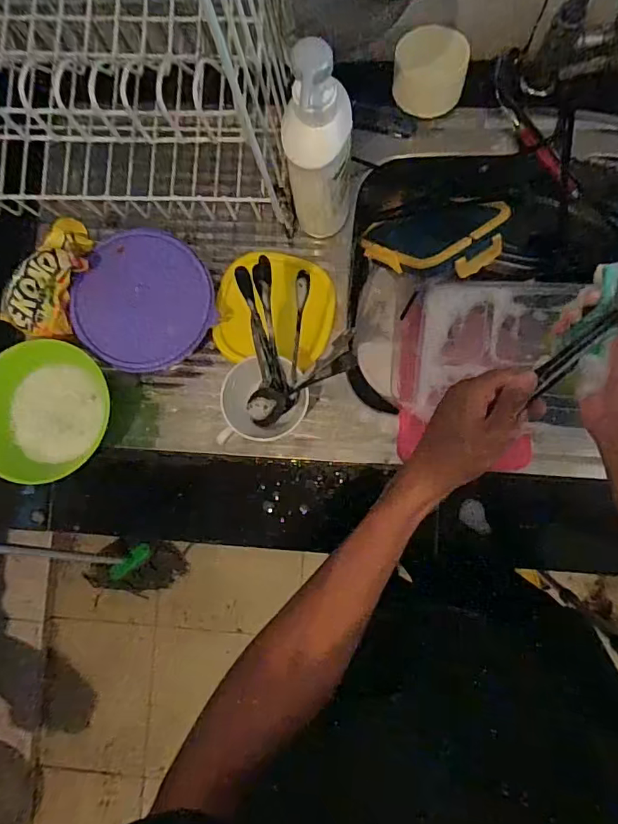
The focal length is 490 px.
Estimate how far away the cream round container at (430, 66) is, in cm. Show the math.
Edges: (430, 24), (430, 119)
True span: about 10.6 cm
Span in pixels = 119 - 24 = 95 px
Distance = focal length * true span / span in pixels = 490 * 10.6 / 95 = 54.7 cm
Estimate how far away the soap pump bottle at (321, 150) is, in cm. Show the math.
Edges: (316, 36), (316, 238)
True span: about 18.6 cm
Span in pixels = 238 - 36 = 202 px
Distance = focal length * true span / span in pixels = 490 * 18.6 / 202 = 45.1 cm
